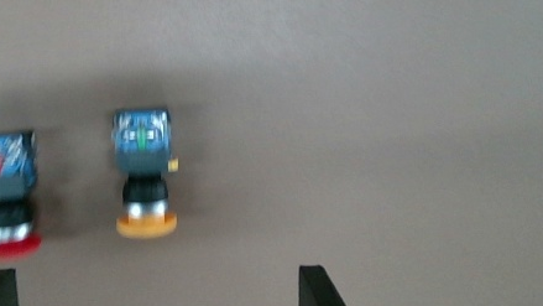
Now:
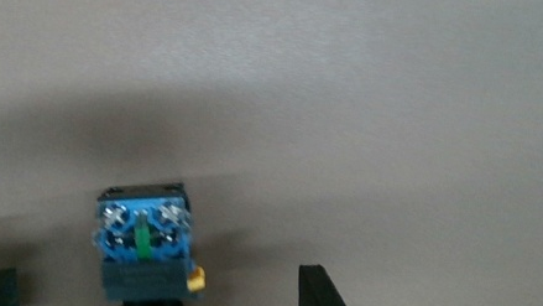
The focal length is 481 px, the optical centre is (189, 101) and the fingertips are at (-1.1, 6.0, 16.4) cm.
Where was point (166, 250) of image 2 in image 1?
[155, 144]
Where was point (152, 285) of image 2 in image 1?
[146, 164]
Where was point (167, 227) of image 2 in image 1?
[156, 130]
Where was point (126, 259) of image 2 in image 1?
[131, 149]
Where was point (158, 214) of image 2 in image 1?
[151, 123]
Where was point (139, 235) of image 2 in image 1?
[139, 135]
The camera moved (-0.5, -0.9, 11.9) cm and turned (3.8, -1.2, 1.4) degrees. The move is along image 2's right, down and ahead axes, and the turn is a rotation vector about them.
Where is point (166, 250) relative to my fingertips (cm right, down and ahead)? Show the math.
Same point in image 1: (155, 144)
Lens distortion: small
With the camera's turn undone = (155, 144) rotated by (-3.8, 1.2, -1.4) degrees = (166, 177)
Disparity in y = 177 − 250 = -73 px
Pixels from centre = 177 − 101 = 76 px
Depth = (focal length × move down − pixels from centre × move ahead) ÷ disparity = (481 × (-0.9) − 76 × 11.9) ÷ (-73) = (-432.9 − 904.4) ÷ (-73) = -1337.3 ÷ (-73) = 18.3 cm
Right of the camera = (x − centre x) × depth ÷ focal length = (166 − 189) × 18.3 ÷ 481 = -0.9 cm
Down from the camera = (y − centre y) × depth ÷ focal length = (250 − 101) × 18.3 ÷ 481 = 5.7 cm
From the fingertips = (right, down, depth) − fingertips = (-0.9, 5.7, 18.3) − (-1.1, 6.0, 16.4) = (0.2, -0.3, 1.9) cm
Between the fingers? no
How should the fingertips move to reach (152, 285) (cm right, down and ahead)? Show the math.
Same point in image 1: (146, 164)
Lens distortion: small
With the camera's turn undone = (146, 164) rotated by (-3.8, 1.2, -1.4) degrees = (158, 198)
Disparity in y = 198 − 285 = -87 px
Pixels from centre = 198 − 101 = 97 px
Depth = (focal length × move down − pixels from centre × move ahead) ÷ disparity = (481 × (-0.9) − 97 × 11.9) ÷ (-87) = (-432.9 − 1154.3) ÷ (-87) = -1587.2 ÷ (-87) = 18.2 cm
Right of the camera = (x − centre x) × depth ÷ focal length = (152 − 189) × 18.2 ÷ 481 = -1.4 cm
Down from the camera = (y − centre y) × depth ÷ focal length = (285 − 101) × 18.2 ÷ 481 = 7.0 cm
From the fingertips = (right, down, depth) − fingertips = (-1.4, 7.0, 18.2) − (-1.1, 6.0, 16.4) = (-0.3, 1.0, 1.8) cm
Between the fingers? no
